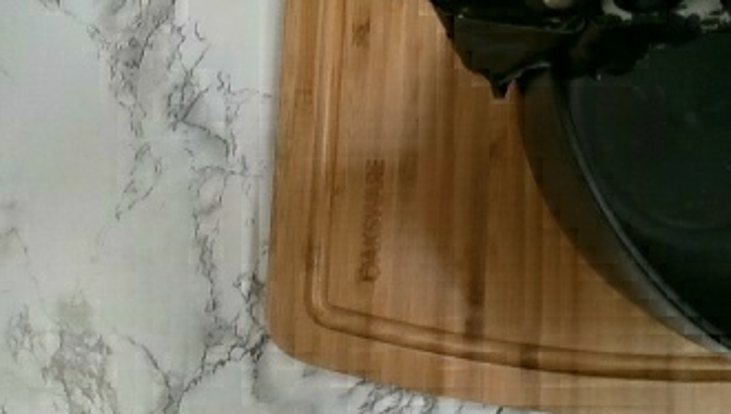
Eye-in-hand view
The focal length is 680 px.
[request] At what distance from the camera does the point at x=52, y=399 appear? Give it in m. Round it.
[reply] 0.29 m.
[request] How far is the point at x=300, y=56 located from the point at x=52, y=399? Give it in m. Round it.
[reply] 0.17 m.
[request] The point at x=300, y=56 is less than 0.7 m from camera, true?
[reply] Yes.
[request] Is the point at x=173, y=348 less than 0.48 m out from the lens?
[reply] Yes.
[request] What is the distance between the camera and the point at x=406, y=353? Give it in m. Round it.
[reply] 0.26 m.
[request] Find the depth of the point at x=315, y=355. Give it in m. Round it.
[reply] 0.26 m.
